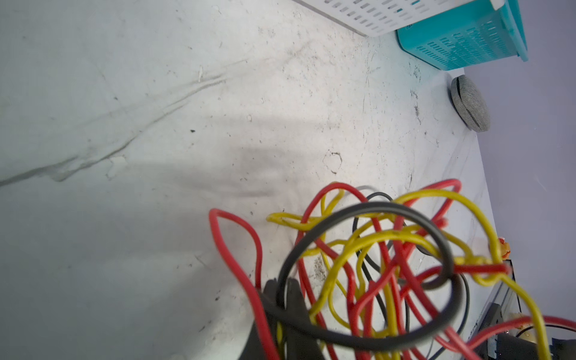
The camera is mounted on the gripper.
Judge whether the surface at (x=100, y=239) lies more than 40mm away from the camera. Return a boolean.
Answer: true
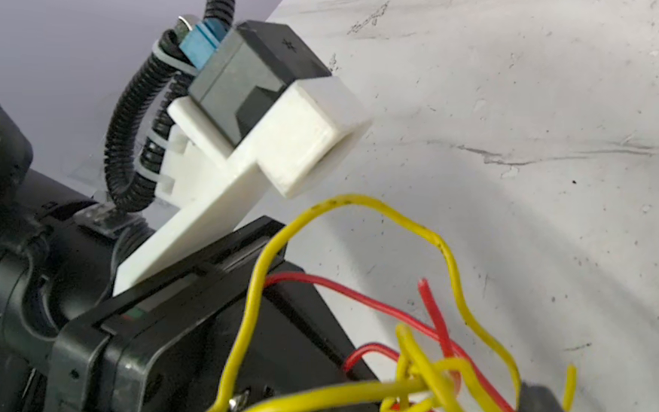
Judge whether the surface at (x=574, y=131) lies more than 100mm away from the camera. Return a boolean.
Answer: true
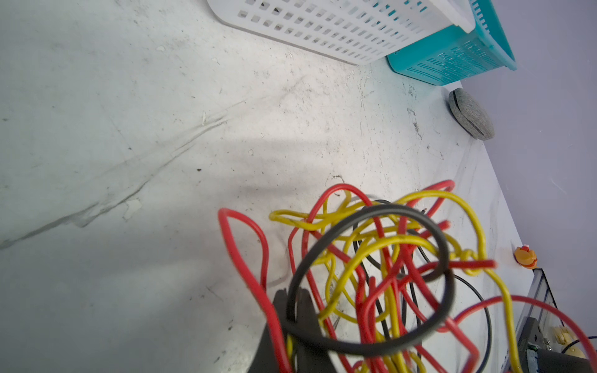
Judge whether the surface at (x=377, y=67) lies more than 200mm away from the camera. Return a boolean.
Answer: true
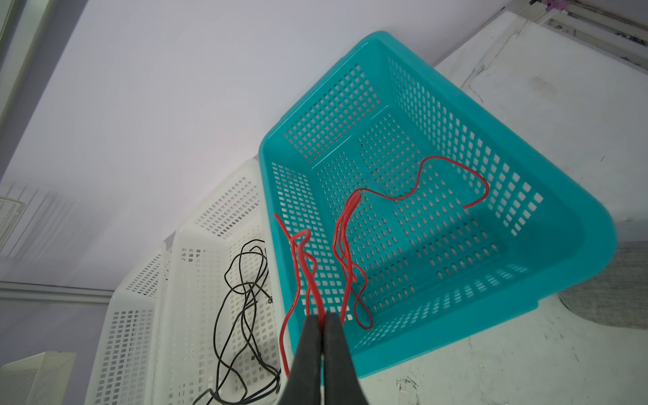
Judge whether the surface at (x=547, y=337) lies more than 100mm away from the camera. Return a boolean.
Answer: true
